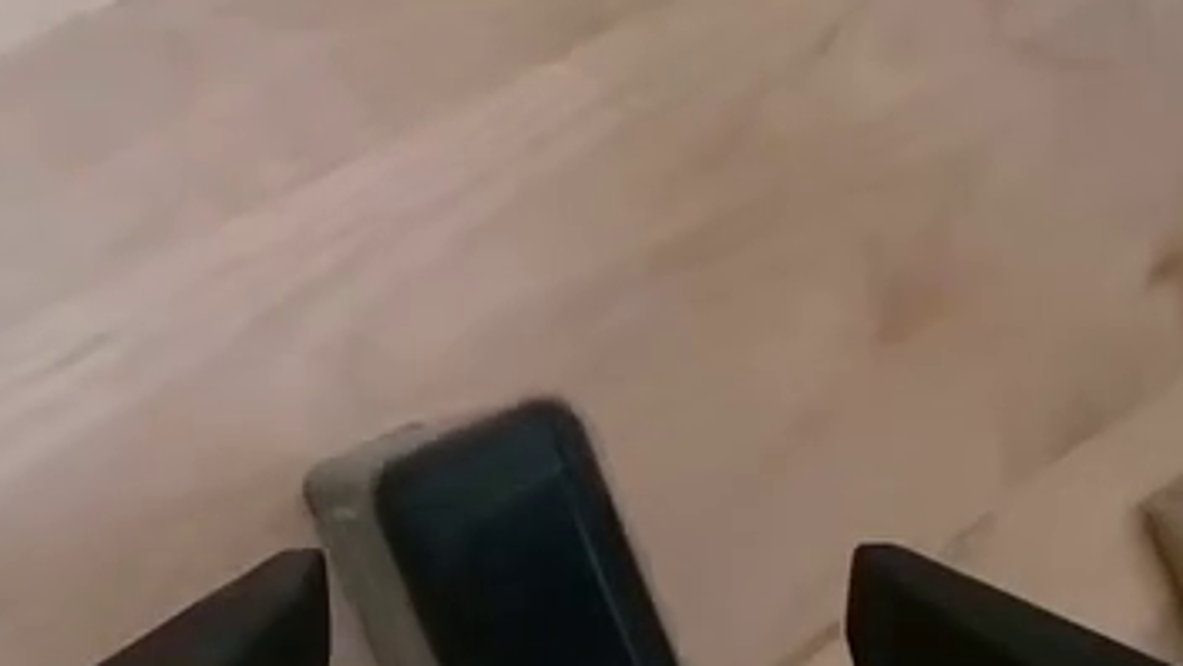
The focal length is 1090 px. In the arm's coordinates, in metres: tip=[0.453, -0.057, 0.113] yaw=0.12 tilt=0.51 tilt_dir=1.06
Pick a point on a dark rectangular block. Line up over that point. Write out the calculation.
Dark rectangular block: at (515, 620)
Spot straight below the gripper: (469, 571)
Gap right in the picture ≈ 0.006 m
Gap up in the picture ≈ -0.007 m
Picture right, in the arm's axes = (cos(yaw), sin(yaw)) = (cos(0.12), sin(0.12)) = (0.993, 0.120)
Picture up, in the arm's axes = (-sin(yaw), cos(yaw)) = (-0.120, 0.993)
Move = gap right × picture right + gap up × picture up = 0.006 × (0.993, 0.120) + (-0.007) × (-0.120, 0.993) = (0.007, -0.006) m
New position = tip + move = (0.453, -0.057) + (0.007, -0.006) = (0.460, -0.063) m
Length of the move = √(0.007² + (-0.006)²) = 0.009 m
Lined up before the move (within 0.02 m)? 0.009 < 0.02, so yes
